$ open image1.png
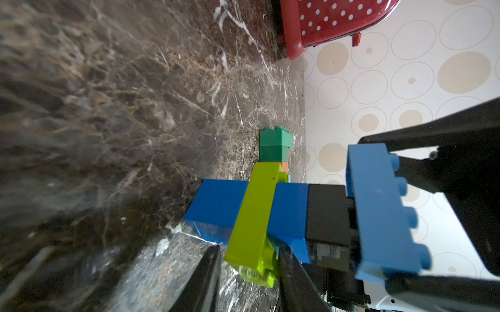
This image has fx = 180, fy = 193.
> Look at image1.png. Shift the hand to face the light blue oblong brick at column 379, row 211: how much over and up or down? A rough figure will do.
60 mm right / 31 mm up
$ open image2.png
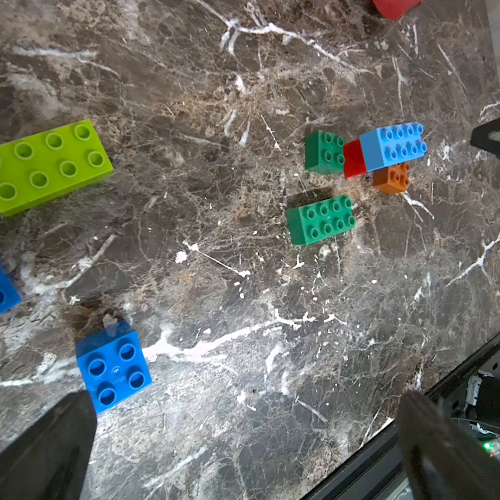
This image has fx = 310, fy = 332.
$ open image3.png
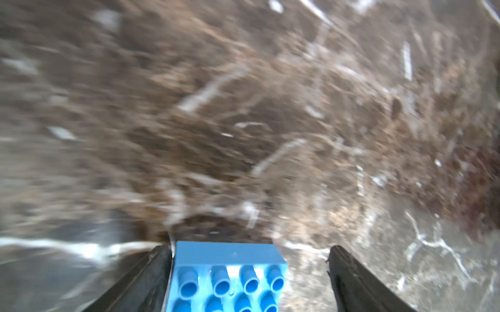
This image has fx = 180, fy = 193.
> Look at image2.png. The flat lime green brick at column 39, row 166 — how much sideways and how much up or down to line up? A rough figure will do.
113 mm left / 40 mm up
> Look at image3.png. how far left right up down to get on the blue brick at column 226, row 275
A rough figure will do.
10 mm left / 2 mm down
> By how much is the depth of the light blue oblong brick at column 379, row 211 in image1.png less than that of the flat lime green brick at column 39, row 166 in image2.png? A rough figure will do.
95 mm
